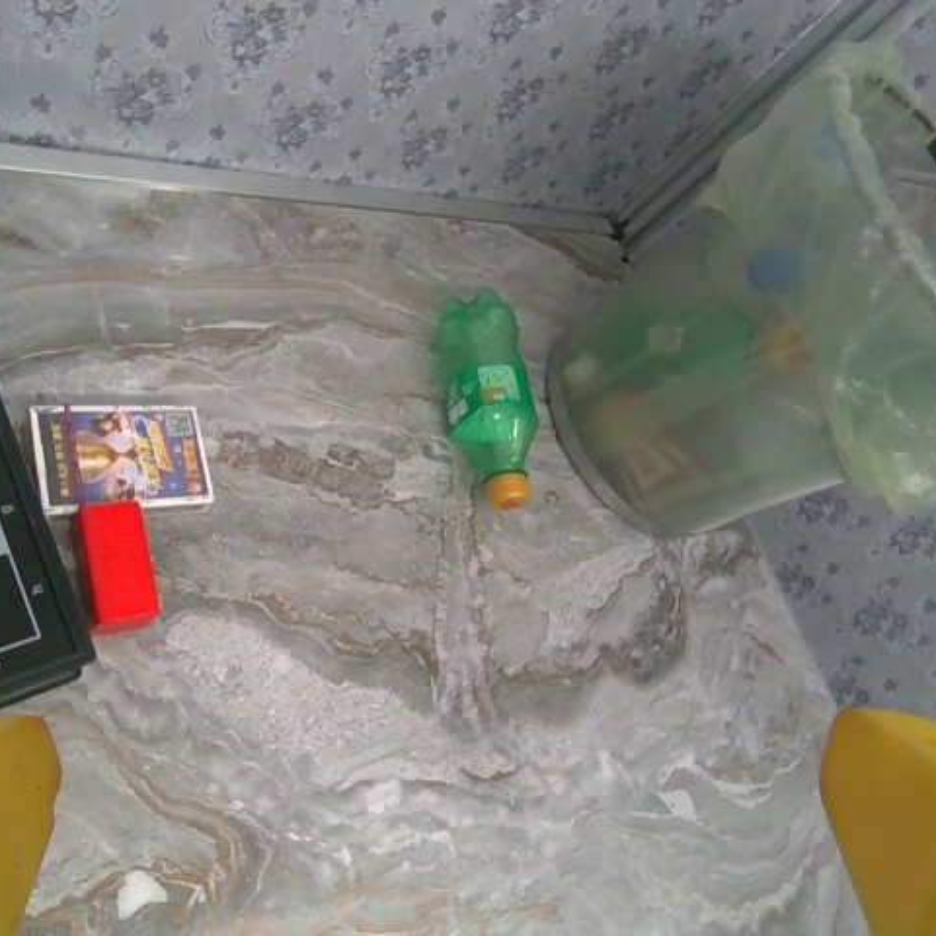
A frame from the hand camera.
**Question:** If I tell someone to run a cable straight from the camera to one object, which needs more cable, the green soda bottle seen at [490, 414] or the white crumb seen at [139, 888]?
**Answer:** the green soda bottle

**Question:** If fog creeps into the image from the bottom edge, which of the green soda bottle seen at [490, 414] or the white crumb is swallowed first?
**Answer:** the white crumb

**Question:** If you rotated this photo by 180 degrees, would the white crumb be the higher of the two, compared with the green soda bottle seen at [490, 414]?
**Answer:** yes

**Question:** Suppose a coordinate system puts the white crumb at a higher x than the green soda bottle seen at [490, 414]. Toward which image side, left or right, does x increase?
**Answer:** left

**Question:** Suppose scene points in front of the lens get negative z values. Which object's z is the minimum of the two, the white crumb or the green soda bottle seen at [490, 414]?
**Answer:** the green soda bottle

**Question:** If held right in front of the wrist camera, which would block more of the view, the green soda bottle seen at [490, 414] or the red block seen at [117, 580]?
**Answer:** the green soda bottle

